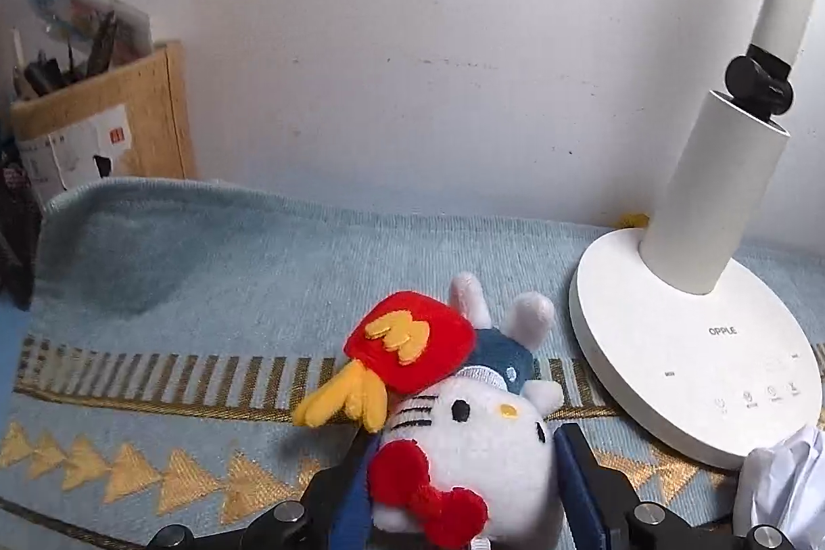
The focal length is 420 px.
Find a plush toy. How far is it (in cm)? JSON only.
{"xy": [462, 467], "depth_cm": 9.9}
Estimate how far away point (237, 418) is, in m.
0.137
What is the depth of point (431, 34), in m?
0.164
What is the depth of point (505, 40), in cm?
17.0
